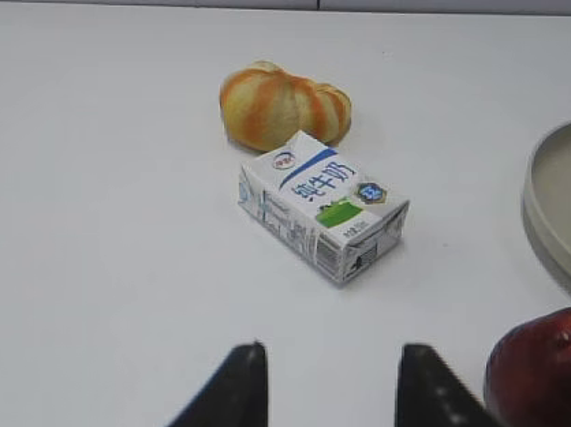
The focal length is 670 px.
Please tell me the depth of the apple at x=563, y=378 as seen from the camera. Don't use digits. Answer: three hundred two millimetres
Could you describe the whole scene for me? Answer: A white tabletop holds a small milk carton with a golden-brown bread roll just behind it. A shiny dark red fruit, which looks like an apple, and the edge of a round, pale dish are partly visible on the right. Two dark gripper fingers reach in from the bottom of the view.
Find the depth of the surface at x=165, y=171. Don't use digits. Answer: five hundred one millimetres
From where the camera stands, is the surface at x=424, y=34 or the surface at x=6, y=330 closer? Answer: the surface at x=6, y=330
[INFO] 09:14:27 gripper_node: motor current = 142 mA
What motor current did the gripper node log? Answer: The gripper node logged a motor current of 142 mA.
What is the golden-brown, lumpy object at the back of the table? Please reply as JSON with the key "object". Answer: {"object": "bread roll"}
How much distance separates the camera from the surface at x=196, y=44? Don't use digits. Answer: six hundred twenty-eight millimetres
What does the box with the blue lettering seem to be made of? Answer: Printed cardboard or carton
